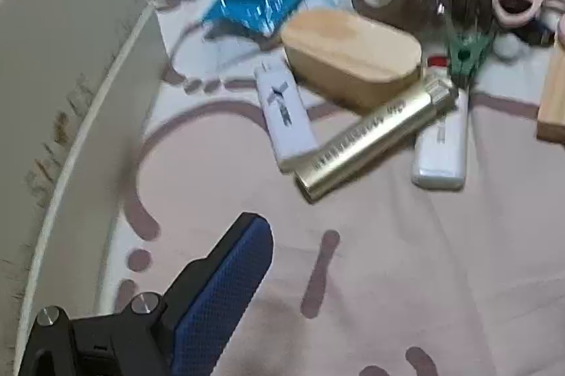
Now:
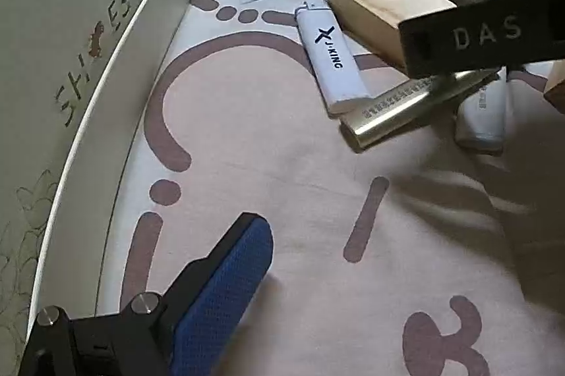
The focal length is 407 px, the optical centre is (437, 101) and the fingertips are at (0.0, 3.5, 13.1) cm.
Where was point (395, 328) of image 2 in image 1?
out of view
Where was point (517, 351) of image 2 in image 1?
out of view
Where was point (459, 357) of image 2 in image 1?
out of view
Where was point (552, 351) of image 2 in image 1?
out of view
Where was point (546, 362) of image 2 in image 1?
out of view
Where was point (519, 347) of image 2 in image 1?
out of view
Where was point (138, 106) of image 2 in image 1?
[117, 184]
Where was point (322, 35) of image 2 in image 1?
[274, 94]
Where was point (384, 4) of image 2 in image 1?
[335, 50]
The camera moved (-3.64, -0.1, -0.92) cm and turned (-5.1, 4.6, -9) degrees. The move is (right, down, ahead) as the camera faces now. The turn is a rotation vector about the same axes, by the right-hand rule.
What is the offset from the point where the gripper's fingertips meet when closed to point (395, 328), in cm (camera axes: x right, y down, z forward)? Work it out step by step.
In image 1: out of view, so can't triangulate
Depth by eye: about 11.8 cm
Right of the camera: about -1.4 cm
Down from the camera: about 7.5 cm
From the fingertips = (right, down, depth) - fingertips = (-1.4, 7.5, 11.8) - (0.0, 3.5, 13.1) = (-1.4, 4.0, -1.3) cm
If I closed now, would that point be between the fingertips? no
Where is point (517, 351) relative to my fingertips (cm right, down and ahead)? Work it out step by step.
In image 1: out of view, so can't triangulate
Depth by eye: about 11.9 cm
Right of the camera: about 2.7 cm
Down from the camera: about 8.6 cm
From the fingertips = (right, down, depth) - fingertips = (2.7, 8.6, 11.9) - (0.0, 3.5, 13.1) = (2.7, 5.1, -1.2) cm
If I closed now, would that point be between the fingertips? no
